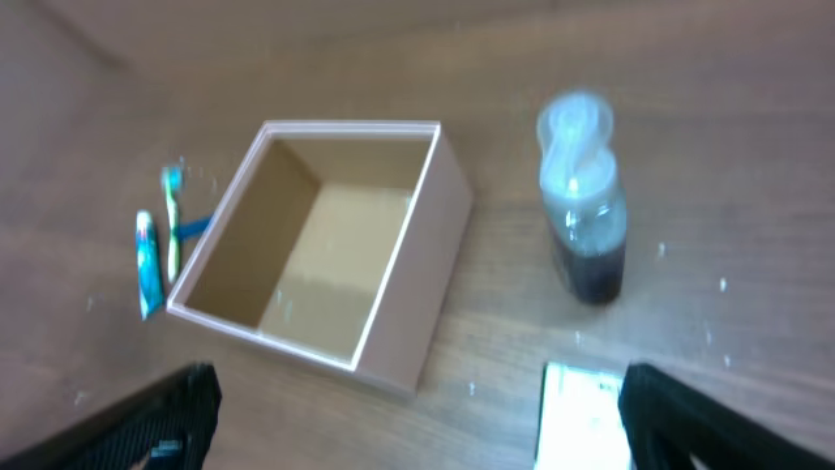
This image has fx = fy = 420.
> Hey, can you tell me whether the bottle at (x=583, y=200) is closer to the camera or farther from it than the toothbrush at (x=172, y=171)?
Closer.
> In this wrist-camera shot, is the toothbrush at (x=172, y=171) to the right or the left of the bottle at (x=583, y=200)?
Left.
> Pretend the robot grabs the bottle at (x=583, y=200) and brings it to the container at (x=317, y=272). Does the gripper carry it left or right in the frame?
Left.
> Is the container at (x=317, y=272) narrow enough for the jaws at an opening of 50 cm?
Yes.
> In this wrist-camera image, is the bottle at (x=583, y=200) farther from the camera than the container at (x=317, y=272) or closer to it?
Closer.
